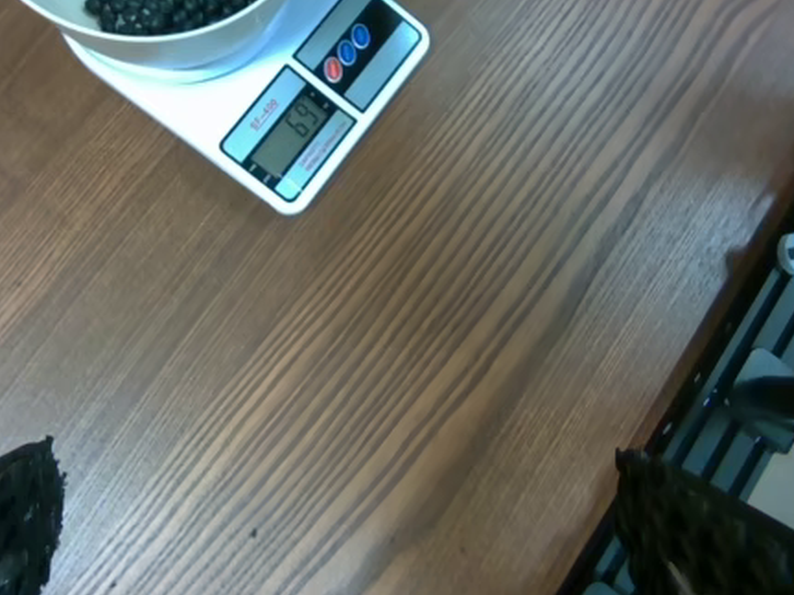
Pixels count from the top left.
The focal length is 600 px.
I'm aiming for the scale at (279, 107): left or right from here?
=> left
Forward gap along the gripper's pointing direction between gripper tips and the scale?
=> 292 mm
